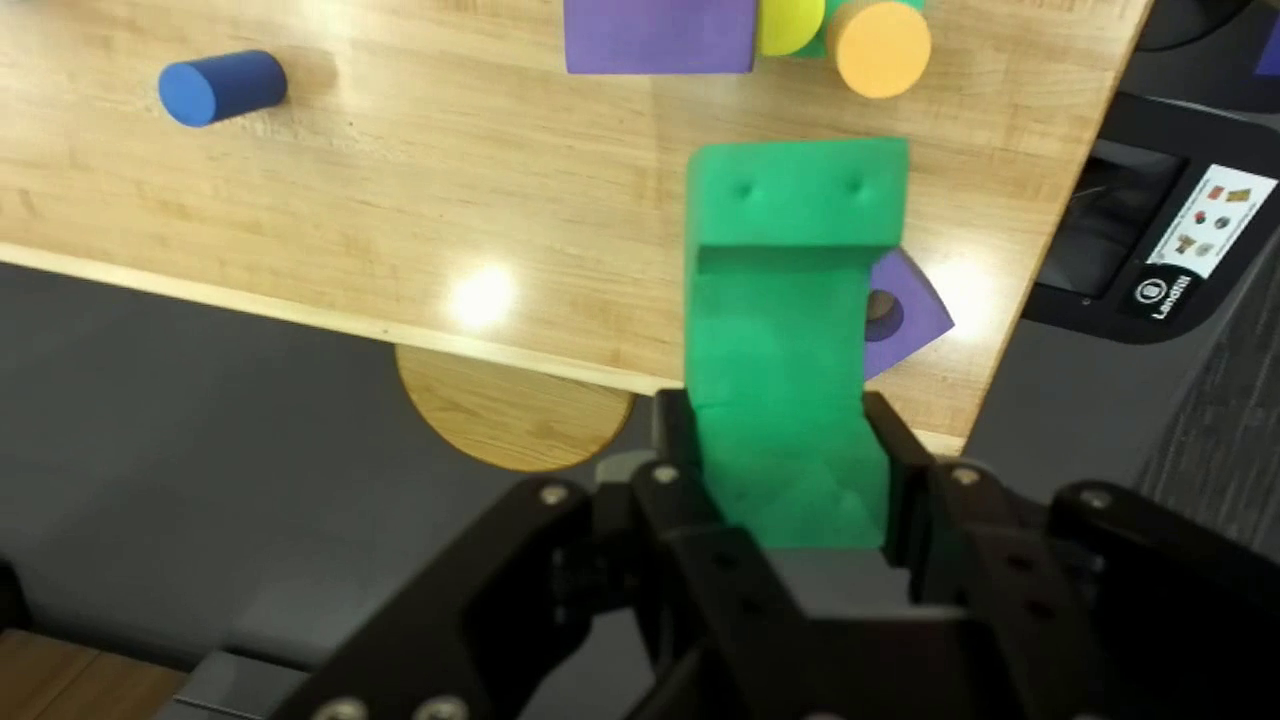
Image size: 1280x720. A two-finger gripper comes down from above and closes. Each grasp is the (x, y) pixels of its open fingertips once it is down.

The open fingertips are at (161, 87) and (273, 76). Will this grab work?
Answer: Yes

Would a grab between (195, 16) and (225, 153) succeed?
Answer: Yes

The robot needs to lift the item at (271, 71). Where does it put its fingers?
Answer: [[199, 40], [237, 134]]

